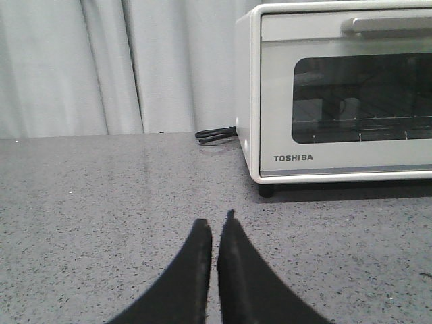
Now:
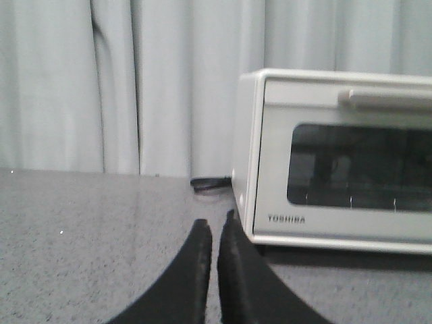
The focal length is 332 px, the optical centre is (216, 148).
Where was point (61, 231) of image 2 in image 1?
[70, 192]
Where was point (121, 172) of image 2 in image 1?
[124, 132]
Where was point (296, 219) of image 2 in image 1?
[303, 157]
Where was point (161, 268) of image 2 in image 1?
[172, 217]
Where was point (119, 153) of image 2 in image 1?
[120, 114]
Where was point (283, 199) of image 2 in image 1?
[289, 139]
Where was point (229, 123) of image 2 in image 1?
[229, 72]
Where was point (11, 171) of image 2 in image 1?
[16, 141]
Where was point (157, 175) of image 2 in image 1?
[161, 131]
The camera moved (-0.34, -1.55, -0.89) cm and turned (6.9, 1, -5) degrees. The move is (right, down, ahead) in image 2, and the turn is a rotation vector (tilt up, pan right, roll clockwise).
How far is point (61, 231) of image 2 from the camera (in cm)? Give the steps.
Same point in image 1: (70, 192)
Lens distortion: small
Corrected for the turn = (70, 192) rotated by (-6.9, -1, 5) degrees = (55, 220)
Parallax in y = 220 − 231 = -11 px
Pixels from centre = 220 − 148 = 72 px
Depth = (focal length × move down − pixels from centre × move ahead) ÷ parallax = (332 × (-1.55) − 72 × (-0.89)) ÷ (-11) = (-514.6 − (-64.08)) ÷ (-11) = -450.52 ÷ (-11) = 41.0 cm
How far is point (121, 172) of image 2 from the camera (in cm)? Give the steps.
Same point in image 1: (124, 132)
Lens distortion: small
Corrected for the turn = (124, 132) rotated by (-6.9, -1, 5) degrees = (118, 164)
Parallax in y = 164 − 172 = -8 px, too small to triangulate
Estimated depth ≈ 68.3 cm
